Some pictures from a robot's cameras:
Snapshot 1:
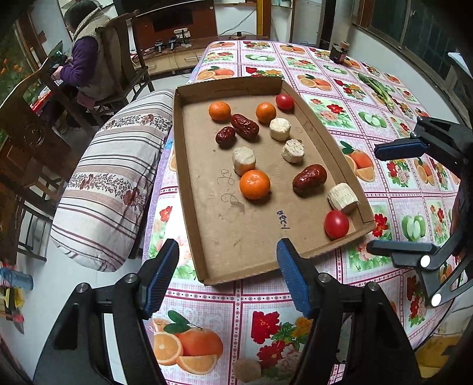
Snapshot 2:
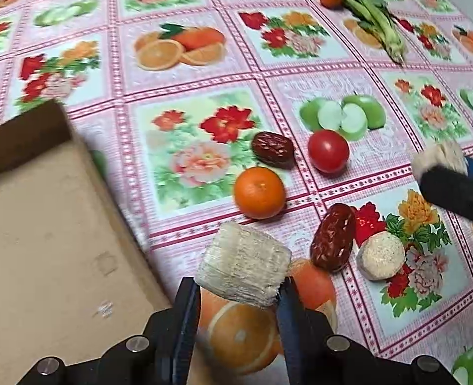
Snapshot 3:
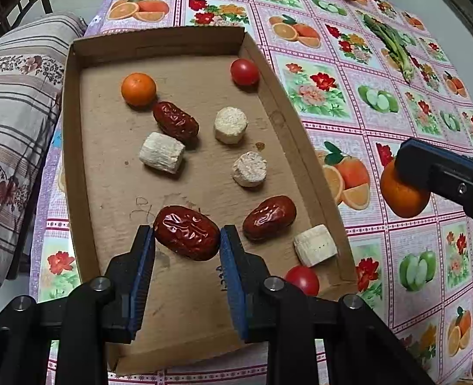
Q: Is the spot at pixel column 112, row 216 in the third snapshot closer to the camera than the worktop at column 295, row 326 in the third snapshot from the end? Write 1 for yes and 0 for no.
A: 0
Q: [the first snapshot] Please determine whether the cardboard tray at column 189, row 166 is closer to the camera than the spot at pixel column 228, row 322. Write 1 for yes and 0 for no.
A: 0
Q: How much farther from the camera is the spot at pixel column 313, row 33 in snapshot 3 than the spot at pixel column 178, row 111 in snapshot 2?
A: 13.9 centimeters
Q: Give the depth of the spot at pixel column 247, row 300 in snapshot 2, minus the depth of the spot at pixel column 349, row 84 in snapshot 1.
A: -25.1 centimeters
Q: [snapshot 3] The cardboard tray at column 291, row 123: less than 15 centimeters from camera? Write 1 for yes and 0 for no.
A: 0
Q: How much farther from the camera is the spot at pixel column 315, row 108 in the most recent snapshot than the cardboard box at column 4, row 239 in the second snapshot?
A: 14.3 centimeters
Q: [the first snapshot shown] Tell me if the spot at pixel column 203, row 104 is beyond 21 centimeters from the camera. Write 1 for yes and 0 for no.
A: 1
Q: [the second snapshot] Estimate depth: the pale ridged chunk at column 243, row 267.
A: approx. 10.7 centimeters
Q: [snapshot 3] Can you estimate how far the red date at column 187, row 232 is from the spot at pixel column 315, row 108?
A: approx. 26.0 centimeters
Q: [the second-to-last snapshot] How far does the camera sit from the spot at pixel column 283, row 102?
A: approx. 25.1 centimeters
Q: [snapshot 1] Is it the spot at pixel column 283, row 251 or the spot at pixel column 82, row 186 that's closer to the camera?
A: the spot at pixel column 283, row 251
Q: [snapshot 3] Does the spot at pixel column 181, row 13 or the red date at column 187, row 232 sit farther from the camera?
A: the spot at pixel column 181, row 13
